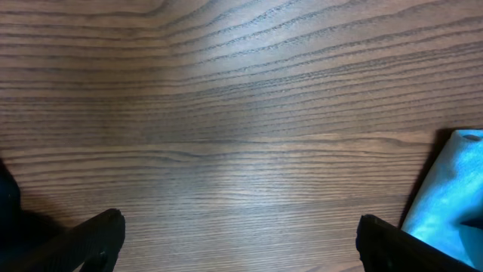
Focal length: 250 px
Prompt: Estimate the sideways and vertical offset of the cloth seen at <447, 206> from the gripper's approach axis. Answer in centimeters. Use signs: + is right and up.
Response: (+21.8, -10.8)

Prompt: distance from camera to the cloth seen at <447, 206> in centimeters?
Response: 25.8

